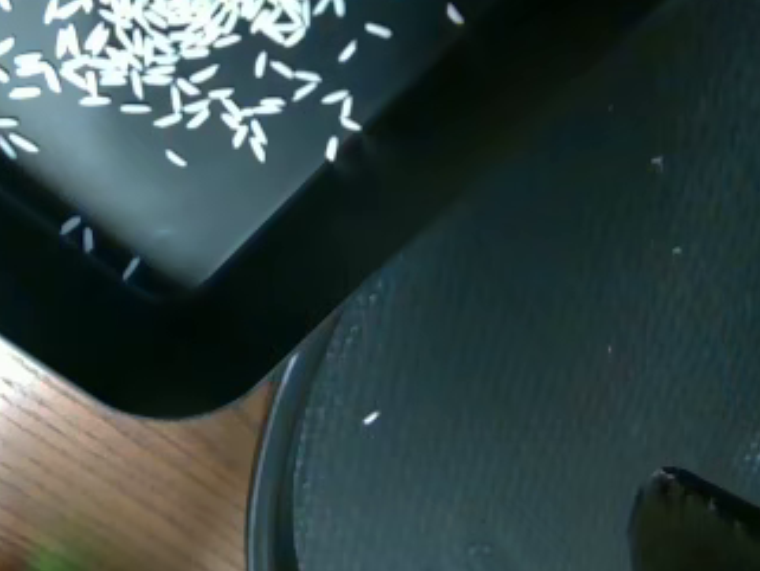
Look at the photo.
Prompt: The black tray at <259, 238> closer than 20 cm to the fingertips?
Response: yes

